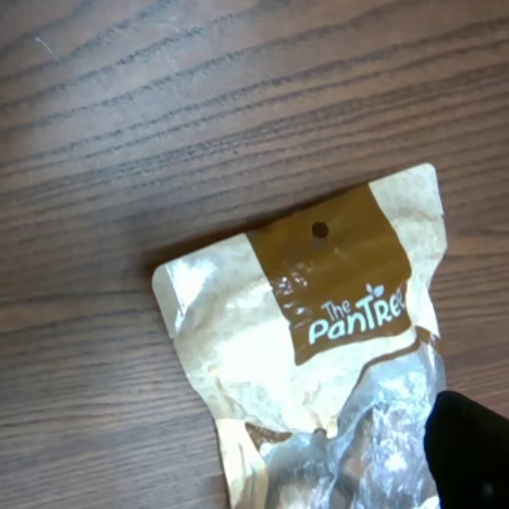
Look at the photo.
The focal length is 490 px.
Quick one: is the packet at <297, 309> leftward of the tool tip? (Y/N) N
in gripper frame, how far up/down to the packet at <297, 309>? down by 3.7 centimeters
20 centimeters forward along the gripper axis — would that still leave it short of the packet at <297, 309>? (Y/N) N
